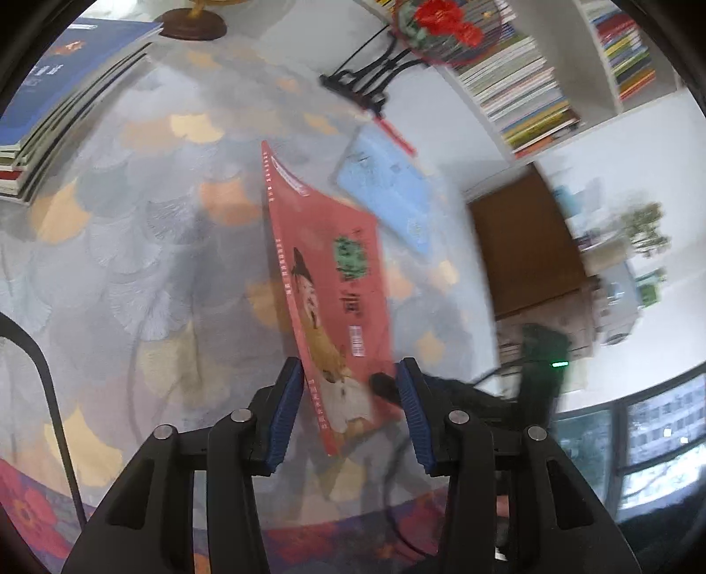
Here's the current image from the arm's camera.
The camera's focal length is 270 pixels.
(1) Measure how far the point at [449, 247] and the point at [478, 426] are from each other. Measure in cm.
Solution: 43.2 cm
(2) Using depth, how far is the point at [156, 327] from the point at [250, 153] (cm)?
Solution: 17.9 cm
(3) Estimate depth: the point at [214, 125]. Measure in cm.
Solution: 20.0 cm
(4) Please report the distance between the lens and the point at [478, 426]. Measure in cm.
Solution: 7.2 cm
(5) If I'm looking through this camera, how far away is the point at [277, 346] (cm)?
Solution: 18.9 cm
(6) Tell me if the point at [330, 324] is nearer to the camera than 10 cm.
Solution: nope
